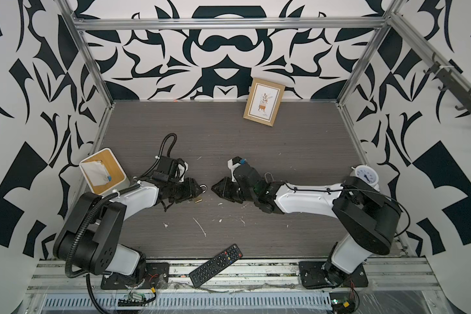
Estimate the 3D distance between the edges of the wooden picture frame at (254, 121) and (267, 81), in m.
0.20
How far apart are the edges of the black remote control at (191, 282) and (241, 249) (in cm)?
18.2
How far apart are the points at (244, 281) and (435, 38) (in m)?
0.95
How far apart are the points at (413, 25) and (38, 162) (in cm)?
135.6
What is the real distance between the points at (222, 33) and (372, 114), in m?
0.73
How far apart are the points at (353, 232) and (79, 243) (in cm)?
50.1
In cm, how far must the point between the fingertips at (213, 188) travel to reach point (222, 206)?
8.1
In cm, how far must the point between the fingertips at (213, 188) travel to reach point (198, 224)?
13.3
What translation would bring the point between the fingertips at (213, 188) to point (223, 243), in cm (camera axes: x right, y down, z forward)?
3.3, 17.0, -5.4
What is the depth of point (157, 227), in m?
0.85
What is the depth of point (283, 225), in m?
0.86
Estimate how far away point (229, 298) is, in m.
0.72
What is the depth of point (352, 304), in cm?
71.2
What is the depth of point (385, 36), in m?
0.98
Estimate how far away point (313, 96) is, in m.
1.28
